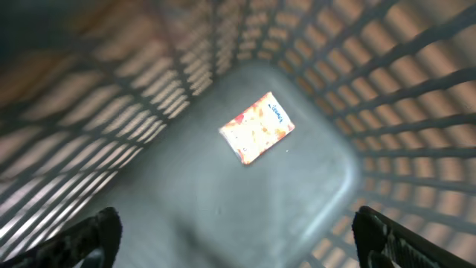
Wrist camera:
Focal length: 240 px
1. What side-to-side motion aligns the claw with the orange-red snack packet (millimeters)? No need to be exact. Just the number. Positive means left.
-31
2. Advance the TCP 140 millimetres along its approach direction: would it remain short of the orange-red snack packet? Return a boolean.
True
